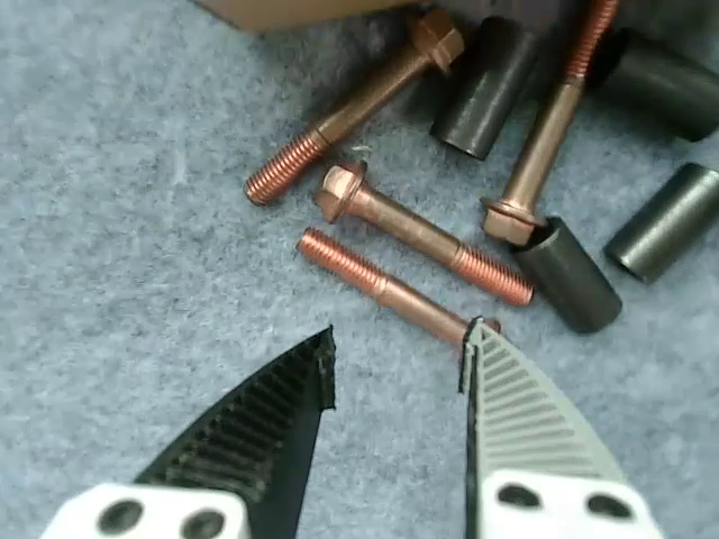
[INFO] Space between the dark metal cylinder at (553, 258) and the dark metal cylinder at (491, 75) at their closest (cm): 2.8cm
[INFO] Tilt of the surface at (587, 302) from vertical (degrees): 90°
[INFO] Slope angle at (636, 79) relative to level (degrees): 15°
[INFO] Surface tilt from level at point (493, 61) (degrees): 15°
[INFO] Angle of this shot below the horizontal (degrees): 73°
